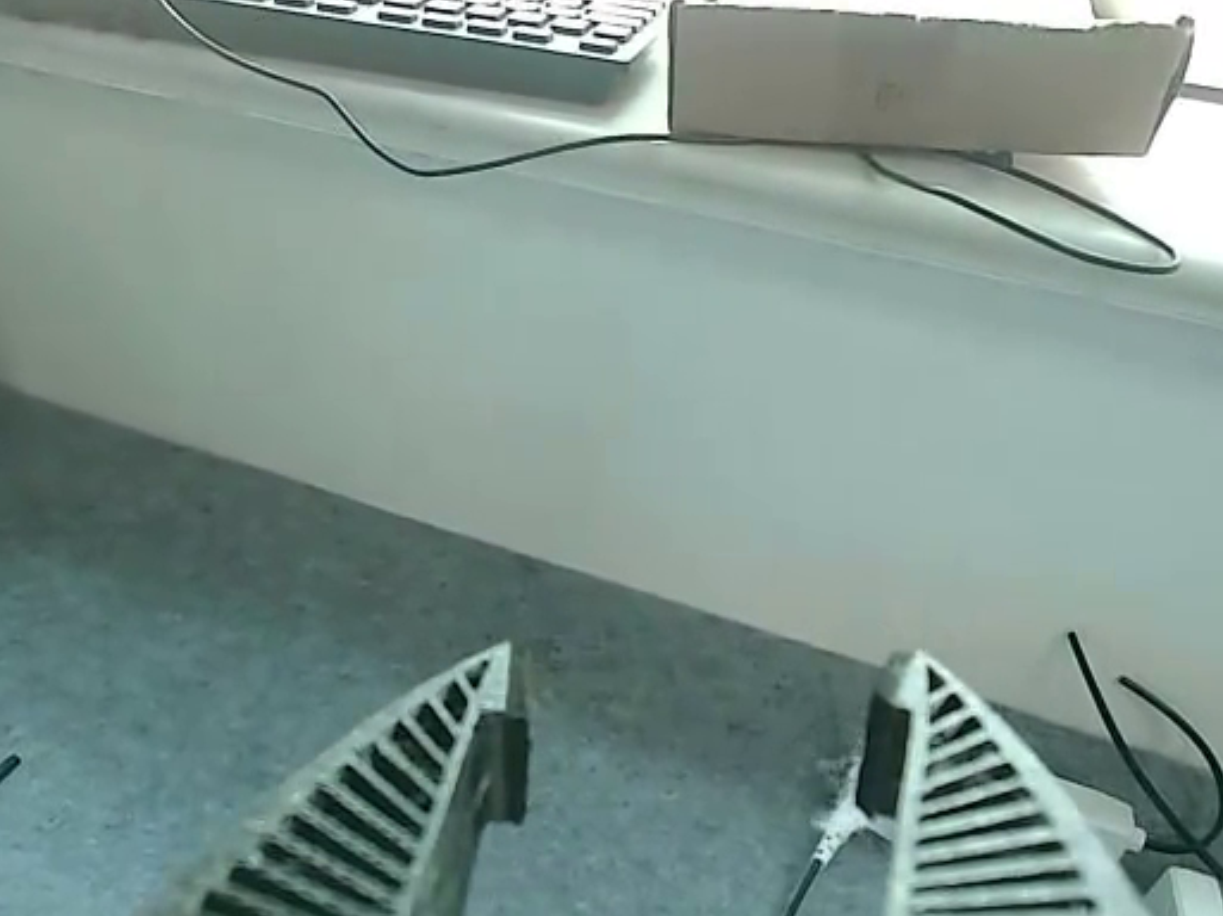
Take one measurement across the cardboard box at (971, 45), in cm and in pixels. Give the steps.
True span ≈ 18.1 cm
Edge pixels: (670, 37), (1189, 51)
Span in the image = √((1189 − 670)² + (51 − 37)²) = 519 px
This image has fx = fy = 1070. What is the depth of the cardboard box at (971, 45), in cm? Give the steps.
Depth = focal length × true span ÷ span in the image = 1070 × 18.1 ÷ 519 = 37.3 cm
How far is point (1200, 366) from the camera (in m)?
0.410
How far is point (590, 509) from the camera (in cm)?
58.1
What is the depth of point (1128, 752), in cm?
52.4
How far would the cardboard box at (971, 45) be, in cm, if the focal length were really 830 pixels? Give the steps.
Depth = focal length × true span ÷ span in the image = 830 × 18.1 ÷ 519 = 28.9 cm
